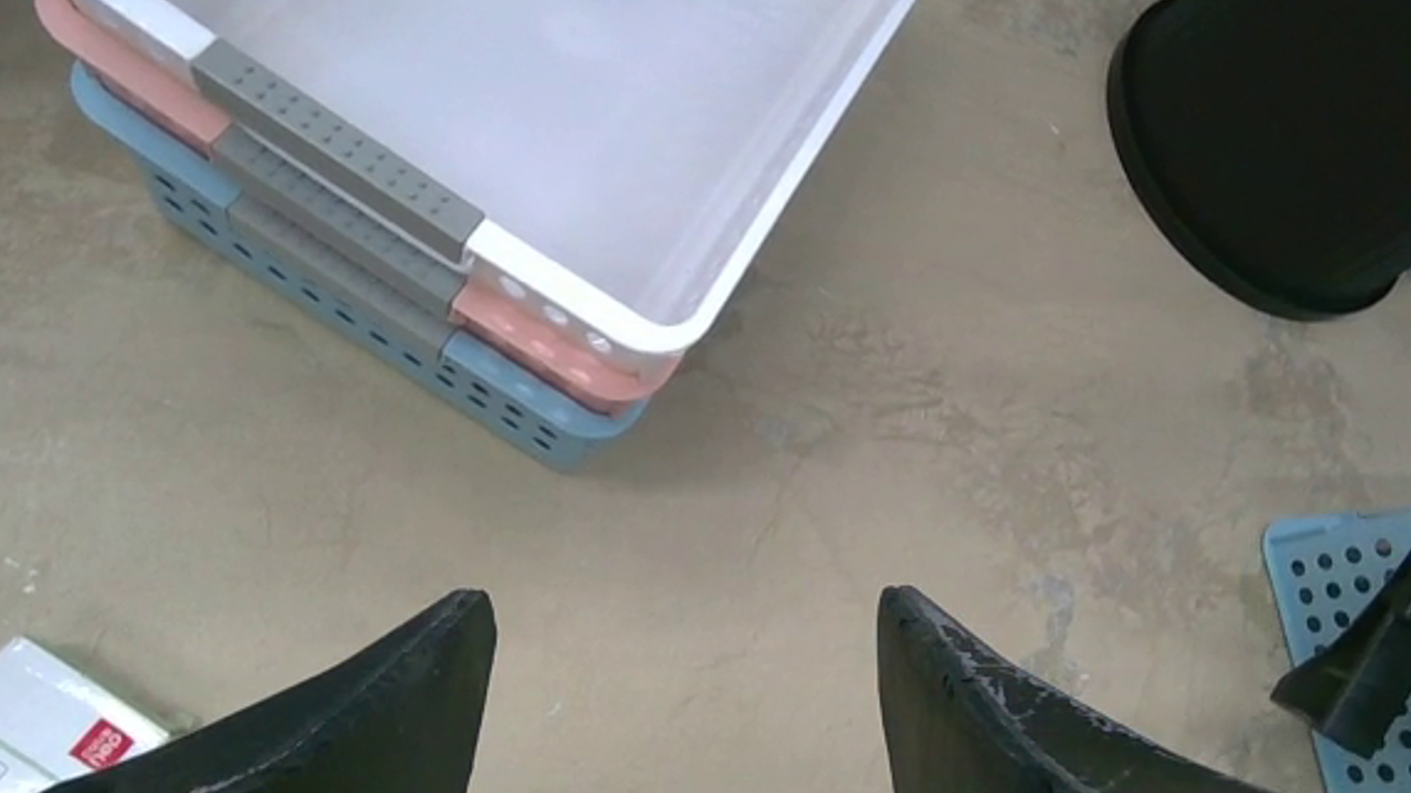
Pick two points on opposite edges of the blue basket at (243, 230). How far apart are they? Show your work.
Physical span ≈ 17.9 cm
Edge pixels: (136, 158), (606, 441)
Span in the image = √((606 − 136)² + (441 − 158)²) = 549 px
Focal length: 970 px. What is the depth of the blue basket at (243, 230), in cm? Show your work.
Depth = focal length × physical span ÷ span in the image = 970 × 17.9 ÷ 549 = 31.6 cm
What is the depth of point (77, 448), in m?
0.339
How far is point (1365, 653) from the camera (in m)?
0.350
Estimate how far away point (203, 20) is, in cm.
32.0
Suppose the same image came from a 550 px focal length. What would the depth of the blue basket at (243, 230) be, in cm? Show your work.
Depth = focal length × physical span ÷ span in the image = 550 × 17.9 ÷ 549 = 17.9 cm
